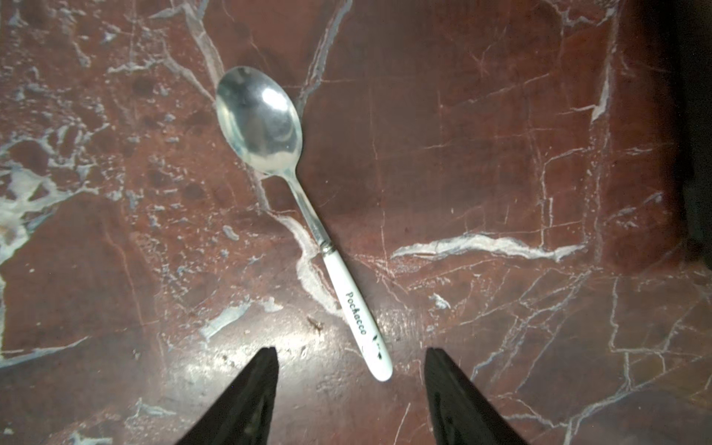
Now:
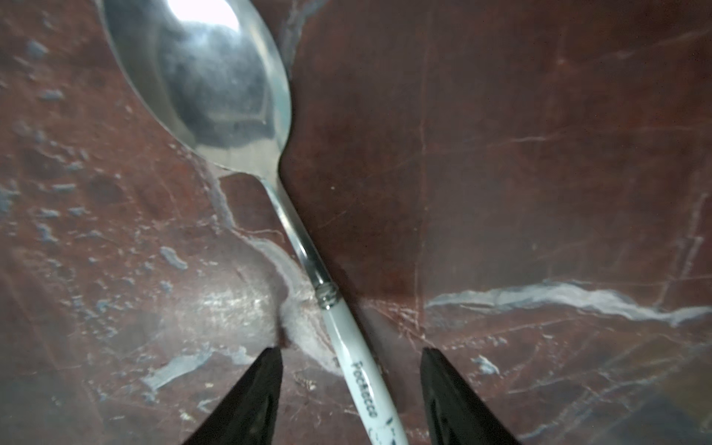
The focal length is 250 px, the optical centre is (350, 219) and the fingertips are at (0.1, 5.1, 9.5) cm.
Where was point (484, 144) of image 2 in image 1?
[409, 151]
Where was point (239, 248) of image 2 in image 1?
[271, 223]
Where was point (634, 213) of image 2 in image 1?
[506, 185]
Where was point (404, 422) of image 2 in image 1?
[385, 342]
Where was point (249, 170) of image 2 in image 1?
[279, 174]
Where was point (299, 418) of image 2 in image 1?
[312, 358]
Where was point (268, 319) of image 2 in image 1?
[289, 274]
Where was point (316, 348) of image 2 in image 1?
[322, 294]
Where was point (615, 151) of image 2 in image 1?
[483, 150]
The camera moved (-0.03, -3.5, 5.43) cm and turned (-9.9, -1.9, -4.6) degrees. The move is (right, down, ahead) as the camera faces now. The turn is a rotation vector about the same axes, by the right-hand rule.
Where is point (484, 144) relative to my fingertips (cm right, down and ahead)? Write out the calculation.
Match in image 1: (409, 151)
Lens distortion: small
With the camera's turn undone = (409, 151) rotated by (9.9, 1.9, 4.6) degrees = (429, 107)
Disparity in x = 429 - 484 = -55 px
Pixels from centre = 429 - 350 = 79 px
Depth = (focal length * move right - pixels from centre * move ahead) / disparity = (250 * (-0.03) - 79 * 5.43) / (-55) = (-7.5 - 428.97) / (-55) = -436.47 / (-55) = 7.9 cm
Right of the camera ≈ 4.3 cm
Down from the camera ≈ -2.2 cm
From the fingertips = (right, down, depth) - fingertips = (4.3, -2.2, 7.9) - (0.1, 5.1, 9.5) = (4.2, -7.3, -1.6) cm
Is that point where the fingertips would close? no
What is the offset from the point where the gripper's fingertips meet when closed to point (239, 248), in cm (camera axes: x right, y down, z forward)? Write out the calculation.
Match in image 1: (271, 223)
Lens distortion: small
With the camera's turn undone = (271, 223) rotated by (9.9, 1.9, 4.6) degrees = (281, 174)
Disparity in y = 174 - 248 = -74 px
Pixels from centre = 174 - 219 = -45 px
Depth = (focal length * move down - pixels from centre * move ahead) / disparity = (250 * (-3.5) - (-45) * 5.43) / (-74) = (-875 - (-244.35)) / (-74) = -630.65 / (-74) = 8.5 cm
Right of the camera = (x - centre x) * depth / focal length = (239 - 350) * 8.5 / 250 = -3.8 cm
Down from the camera = (y - centre y) * depth / focal length = (248 - 219) * 8.5 / 250 = 1.0 cm
From the fingertips = (right, down, depth) - fingertips = (-3.8, 1.0, 8.5) - (0.1, 5.1, 9.5) = (-3.9, -4.1, -1.0) cm
Is that point where the fingertips would close? no
